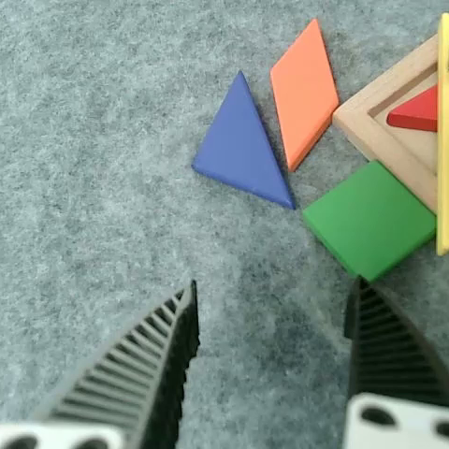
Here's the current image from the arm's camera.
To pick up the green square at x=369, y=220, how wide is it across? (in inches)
1.4

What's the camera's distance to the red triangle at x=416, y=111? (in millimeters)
164

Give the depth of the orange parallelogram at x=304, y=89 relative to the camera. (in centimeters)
17.6

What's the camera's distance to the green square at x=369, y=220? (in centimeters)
15.3

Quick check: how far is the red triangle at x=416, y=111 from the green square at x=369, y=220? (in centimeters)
4.8

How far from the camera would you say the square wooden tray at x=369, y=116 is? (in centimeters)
17.1

